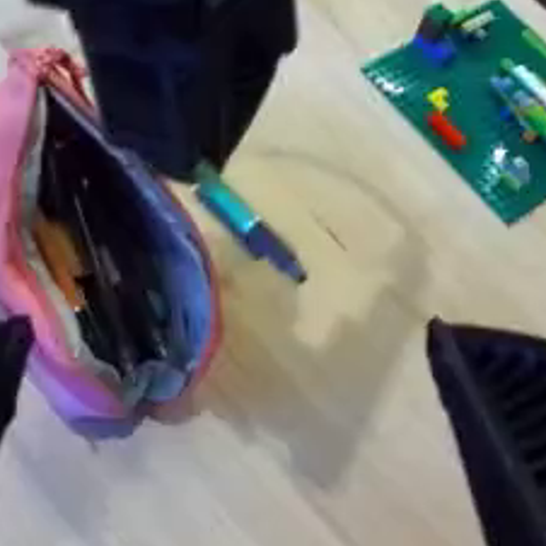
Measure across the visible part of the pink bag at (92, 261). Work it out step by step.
True size ≈ 21.0 cm
Edges: (0, 82), (166, 404)
Size in the image = sqrt((166 - 0)^2 + (404 - 82)^2) = 362 px
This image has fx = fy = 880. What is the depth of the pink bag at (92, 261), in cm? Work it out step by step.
Distance from the camera = focal length * true size / size in the image = 880 * 21.0 / 362 = 51.0 cm
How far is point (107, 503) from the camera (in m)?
0.47
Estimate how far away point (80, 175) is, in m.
0.51
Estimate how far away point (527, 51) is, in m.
0.70
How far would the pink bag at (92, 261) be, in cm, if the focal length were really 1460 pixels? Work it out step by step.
Distance from the camera = focal length * true size / size in the image = 1460 * 21.0 / 362 = 84.7 cm
